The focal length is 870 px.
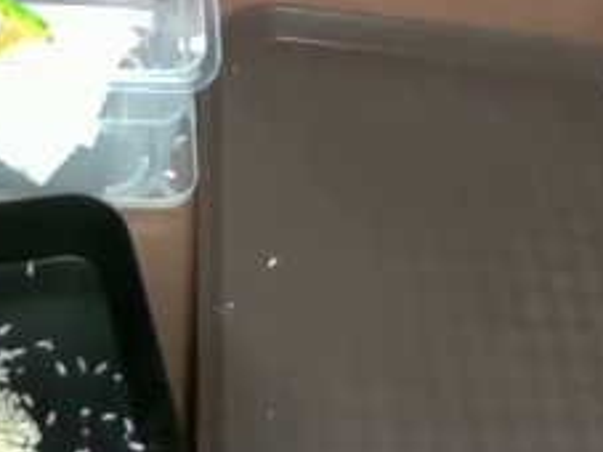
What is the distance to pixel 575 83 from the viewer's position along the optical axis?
1.827 feet

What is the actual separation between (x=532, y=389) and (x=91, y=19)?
0.973 feet

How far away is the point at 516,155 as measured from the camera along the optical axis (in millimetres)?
513

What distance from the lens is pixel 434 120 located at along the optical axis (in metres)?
0.512

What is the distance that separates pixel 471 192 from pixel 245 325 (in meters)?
0.156

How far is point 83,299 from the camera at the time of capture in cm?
39.6

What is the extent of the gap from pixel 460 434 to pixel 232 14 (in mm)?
263

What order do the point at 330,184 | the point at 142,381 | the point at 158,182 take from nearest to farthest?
1. the point at 142,381
2. the point at 158,182
3. the point at 330,184

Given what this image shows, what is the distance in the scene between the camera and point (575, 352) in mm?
452

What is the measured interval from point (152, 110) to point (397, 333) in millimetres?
162

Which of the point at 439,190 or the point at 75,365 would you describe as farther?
the point at 439,190

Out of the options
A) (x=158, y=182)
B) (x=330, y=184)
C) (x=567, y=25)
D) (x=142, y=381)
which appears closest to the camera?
(x=142, y=381)

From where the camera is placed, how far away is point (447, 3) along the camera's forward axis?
0.567m

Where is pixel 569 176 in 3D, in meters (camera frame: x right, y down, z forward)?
(0.148, -0.027, 0.514)

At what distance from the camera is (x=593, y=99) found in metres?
0.553

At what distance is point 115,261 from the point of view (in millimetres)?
389

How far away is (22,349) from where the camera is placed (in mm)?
375

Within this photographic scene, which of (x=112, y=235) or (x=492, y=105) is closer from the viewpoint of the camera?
(x=112, y=235)

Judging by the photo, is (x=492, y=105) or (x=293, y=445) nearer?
(x=293, y=445)

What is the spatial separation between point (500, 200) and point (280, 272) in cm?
13.8

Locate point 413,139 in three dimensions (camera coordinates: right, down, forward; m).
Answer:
(0.060, -0.048, 0.500)

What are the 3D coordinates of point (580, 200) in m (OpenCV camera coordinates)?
(0.151, -0.013, 0.506)

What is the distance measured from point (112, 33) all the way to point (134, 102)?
123mm
